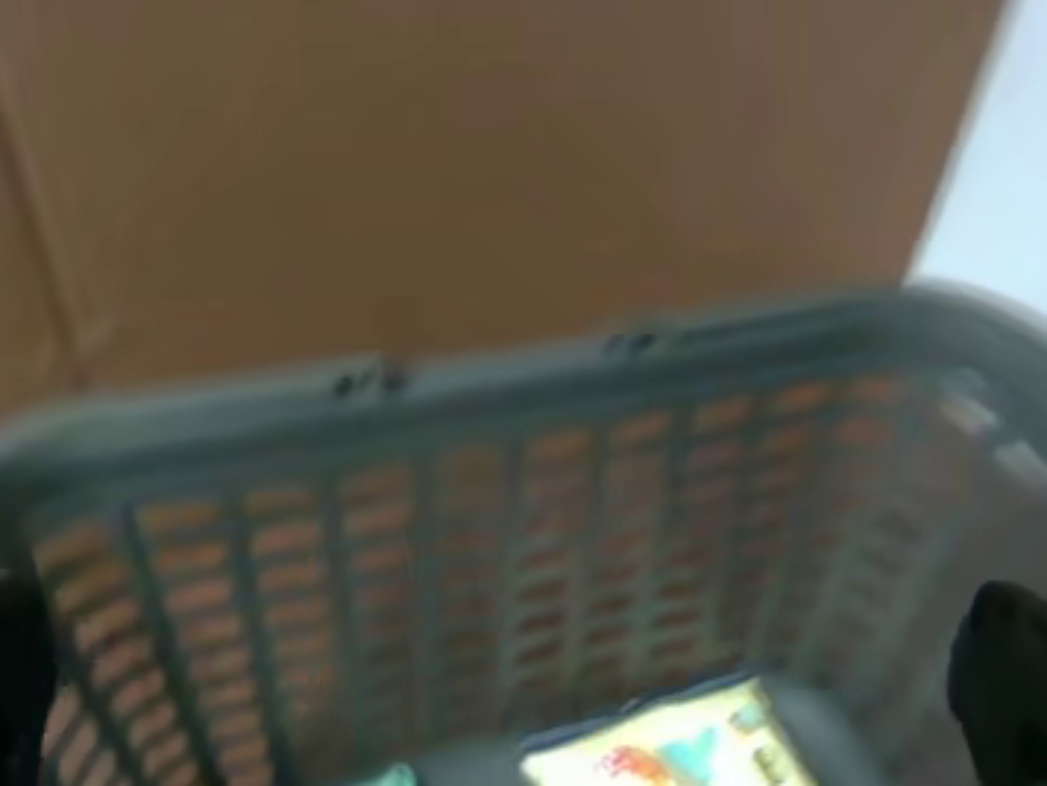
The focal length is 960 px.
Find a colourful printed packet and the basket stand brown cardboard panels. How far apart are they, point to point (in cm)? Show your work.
Colourful printed packet: at (681, 764), depth ≈ 45.8 cm
Basket stand brown cardboard panels: at (429, 36), depth ≈ 47.0 cm
Gap across the image ≈ 37.4 cm
Depth gap = 47.0 - 45.8 = 1.2 cm
Distance = √(gap across the image² + depth gap²) = √(37.4² + 1.2²) = 37.4 cm
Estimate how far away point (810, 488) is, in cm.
44.2
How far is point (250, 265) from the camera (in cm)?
50.6
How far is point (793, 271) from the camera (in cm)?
68.3
